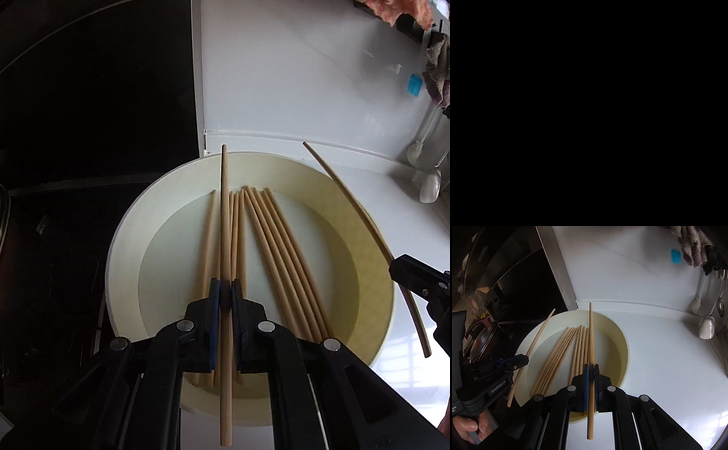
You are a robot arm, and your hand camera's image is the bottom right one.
> Which of the spot at (513, 368) and the spot at (635, 407) is at the greater distance from the camera?
A) the spot at (635, 407) B) the spot at (513, 368)
B
> Which is at less depth: the spot at (640, 367) or the spot at (653, 329)?
A) the spot at (640, 367) B) the spot at (653, 329)
A
> What distance is the spot at (586, 257) from the camera at?
A) 0.179 meters B) 0.254 meters
B
> Is the spot at (525, 322) nearer the camera than the spot at (538, 293), or is it the reverse?
A) the spot at (538, 293) B) the spot at (525, 322)
A
> Between the spot at (538, 293) and the spot at (653, 329), how far is it?
A) 1.344 meters B) 0.416 meters C) 2.413 meters D) 0.748 meters
B
